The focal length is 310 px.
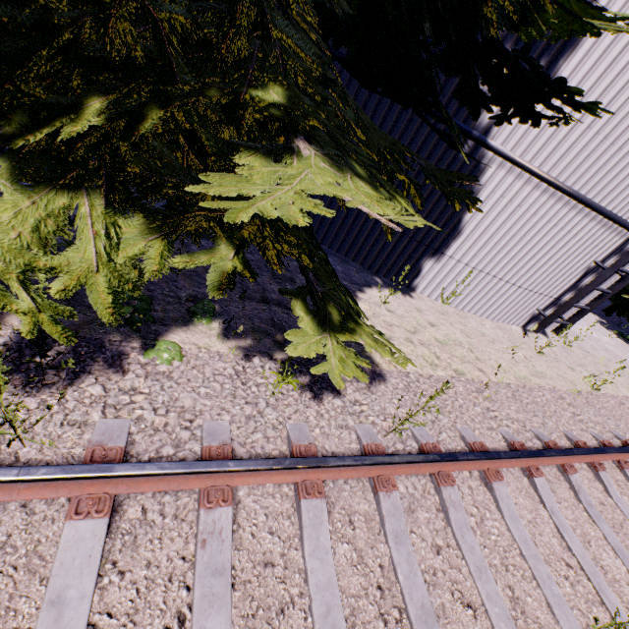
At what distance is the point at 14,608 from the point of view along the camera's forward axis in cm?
164

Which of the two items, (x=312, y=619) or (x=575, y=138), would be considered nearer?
(x=312, y=619)

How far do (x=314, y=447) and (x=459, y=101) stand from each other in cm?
485

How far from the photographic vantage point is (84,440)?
2258mm

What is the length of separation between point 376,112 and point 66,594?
617 centimetres

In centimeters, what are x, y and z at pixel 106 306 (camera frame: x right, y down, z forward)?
(-150, -6, 227)

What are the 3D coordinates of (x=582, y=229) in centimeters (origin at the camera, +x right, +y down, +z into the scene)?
(493, -156, 579)

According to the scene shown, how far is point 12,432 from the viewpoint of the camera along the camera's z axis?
212cm

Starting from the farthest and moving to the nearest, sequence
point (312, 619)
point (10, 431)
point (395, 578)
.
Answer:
1. point (395, 578)
2. point (312, 619)
3. point (10, 431)

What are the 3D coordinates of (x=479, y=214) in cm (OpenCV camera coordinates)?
(291, -177, 557)

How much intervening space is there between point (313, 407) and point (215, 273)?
5.56 feet

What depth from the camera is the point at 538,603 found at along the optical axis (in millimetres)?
2812

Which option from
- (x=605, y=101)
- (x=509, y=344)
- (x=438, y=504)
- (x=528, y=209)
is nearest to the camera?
(x=438, y=504)

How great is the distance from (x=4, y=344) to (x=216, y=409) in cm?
180

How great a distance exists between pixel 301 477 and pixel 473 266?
211 inches

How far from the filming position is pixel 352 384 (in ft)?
12.8

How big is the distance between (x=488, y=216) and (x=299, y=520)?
18.3 feet

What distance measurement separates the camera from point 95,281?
226 centimetres

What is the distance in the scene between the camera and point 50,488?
6.27 feet

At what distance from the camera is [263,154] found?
197 cm

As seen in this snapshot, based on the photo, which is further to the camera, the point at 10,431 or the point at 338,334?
the point at 338,334

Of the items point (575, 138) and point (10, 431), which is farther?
point (575, 138)

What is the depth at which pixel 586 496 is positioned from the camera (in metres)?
4.04
